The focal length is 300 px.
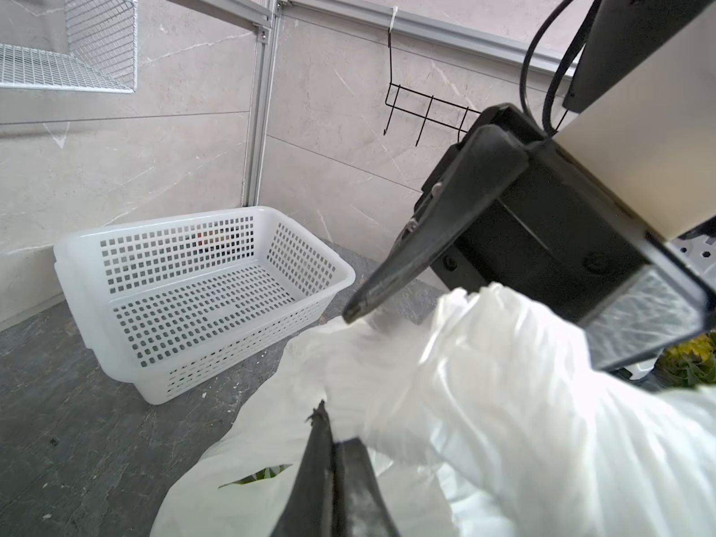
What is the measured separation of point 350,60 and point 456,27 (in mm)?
219

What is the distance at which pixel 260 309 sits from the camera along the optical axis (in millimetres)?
513

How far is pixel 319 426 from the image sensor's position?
8.6 centimetres

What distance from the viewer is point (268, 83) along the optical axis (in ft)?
2.267

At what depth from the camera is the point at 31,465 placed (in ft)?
0.876

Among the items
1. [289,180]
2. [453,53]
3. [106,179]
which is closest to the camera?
[106,179]

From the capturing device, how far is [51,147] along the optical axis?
13.82 inches

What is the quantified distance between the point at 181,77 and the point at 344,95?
0.340 metres

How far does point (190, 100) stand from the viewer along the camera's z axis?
0.528m

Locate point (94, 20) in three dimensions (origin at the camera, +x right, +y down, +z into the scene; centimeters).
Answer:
(-29.1, -25.6, 30.0)

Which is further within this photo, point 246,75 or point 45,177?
point 246,75

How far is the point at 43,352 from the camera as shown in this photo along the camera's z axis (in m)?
0.344

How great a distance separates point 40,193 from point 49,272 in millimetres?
108

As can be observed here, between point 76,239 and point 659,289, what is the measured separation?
0.534 meters

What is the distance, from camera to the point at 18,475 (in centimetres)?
25.9

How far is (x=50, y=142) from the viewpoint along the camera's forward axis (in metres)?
0.348

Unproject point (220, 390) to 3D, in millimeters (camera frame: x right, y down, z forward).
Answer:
(-180, 148, 384)

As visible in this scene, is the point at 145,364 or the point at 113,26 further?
the point at 145,364

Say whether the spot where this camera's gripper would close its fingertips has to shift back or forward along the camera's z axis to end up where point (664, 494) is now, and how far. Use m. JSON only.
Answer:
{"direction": "back", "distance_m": 0.044}

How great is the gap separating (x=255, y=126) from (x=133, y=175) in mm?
337

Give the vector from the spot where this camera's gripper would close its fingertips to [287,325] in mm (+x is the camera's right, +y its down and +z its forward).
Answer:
(-100, 32, 346)

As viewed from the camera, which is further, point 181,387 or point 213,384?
point 213,384

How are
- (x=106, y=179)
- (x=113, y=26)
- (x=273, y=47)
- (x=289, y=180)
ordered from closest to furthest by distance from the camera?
(x=113, y=26) → (x=106, y=179) → (x=273, y=47) → (x=289, y=180)

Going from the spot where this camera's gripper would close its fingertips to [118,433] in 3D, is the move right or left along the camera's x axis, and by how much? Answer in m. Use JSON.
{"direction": "left", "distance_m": 0.249}

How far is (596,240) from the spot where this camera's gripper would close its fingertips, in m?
0.103

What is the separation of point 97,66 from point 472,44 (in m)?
0.605

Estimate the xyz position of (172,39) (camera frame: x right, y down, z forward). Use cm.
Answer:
(-30.4, -35.0, 45.4)
